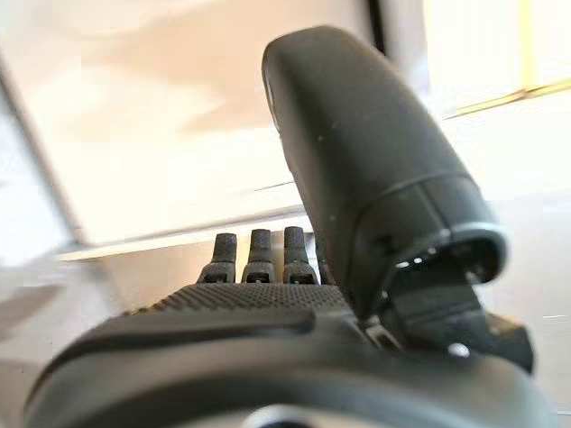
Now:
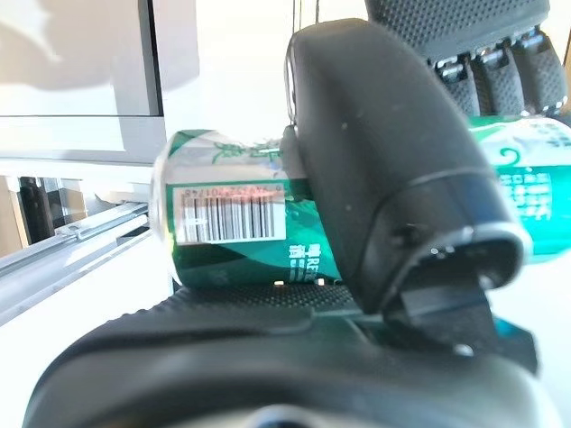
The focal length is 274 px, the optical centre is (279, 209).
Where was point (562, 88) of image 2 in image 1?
out of view
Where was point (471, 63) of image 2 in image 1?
out of view
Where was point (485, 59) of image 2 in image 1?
out of view
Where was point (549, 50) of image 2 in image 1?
out of view
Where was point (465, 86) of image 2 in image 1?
out of view
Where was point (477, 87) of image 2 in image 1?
out of view
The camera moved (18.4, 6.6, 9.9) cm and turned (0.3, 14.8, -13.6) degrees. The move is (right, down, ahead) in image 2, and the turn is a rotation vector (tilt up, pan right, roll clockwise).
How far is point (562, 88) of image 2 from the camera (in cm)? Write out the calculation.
In image 1: out of view, so can't triangulate
Estimated depth ≈ 13.9 cm
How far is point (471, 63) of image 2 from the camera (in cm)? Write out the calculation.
In image 1: out of view, so can't triangulate
Estimated depth ≈ 14.5 cm
